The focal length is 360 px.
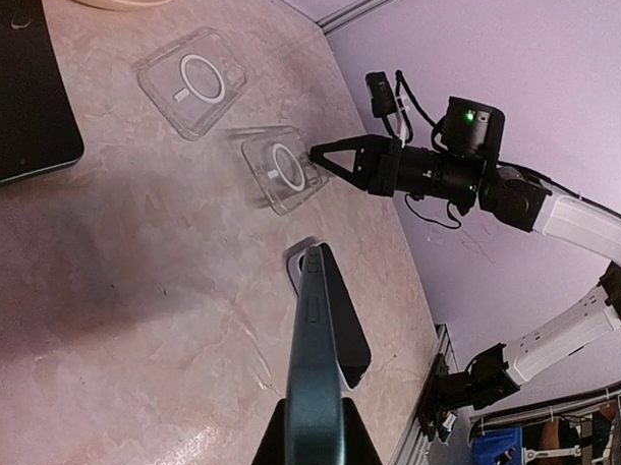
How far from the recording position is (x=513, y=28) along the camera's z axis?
0.573 m

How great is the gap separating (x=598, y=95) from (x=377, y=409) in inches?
27.63

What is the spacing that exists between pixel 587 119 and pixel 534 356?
1.538 feet

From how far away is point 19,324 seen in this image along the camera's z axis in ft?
0.424

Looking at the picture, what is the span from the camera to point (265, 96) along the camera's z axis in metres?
0.394

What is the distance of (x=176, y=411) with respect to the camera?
188 mm

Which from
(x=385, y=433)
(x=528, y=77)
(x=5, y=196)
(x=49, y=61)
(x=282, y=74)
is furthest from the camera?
(x=528, y=77)

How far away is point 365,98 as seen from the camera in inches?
29.32

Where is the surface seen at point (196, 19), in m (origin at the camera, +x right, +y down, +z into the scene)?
(-0.120, -0.225, 0.322)

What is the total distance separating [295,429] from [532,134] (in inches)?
28.88

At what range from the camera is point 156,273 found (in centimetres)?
21.1

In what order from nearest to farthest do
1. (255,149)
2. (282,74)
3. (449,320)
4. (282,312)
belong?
(282,312) → (255,149) → (282,74) → (449,320)

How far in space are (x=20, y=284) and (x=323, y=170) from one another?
380 mm

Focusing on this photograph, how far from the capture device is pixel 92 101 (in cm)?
19.8

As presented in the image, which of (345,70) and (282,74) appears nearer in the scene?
(282,74)

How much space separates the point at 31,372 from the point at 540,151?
0.786 metres

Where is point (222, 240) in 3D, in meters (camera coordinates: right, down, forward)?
(-0.068, 0.006, 0.271)

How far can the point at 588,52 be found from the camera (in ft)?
1.661

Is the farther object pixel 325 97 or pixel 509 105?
pixel 509 105

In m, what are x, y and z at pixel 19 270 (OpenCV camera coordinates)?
(-0.144, 0.018, 0.137)

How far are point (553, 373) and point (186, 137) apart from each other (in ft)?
2.794

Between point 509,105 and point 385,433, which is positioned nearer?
point 385,433

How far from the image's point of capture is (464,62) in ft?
2.087
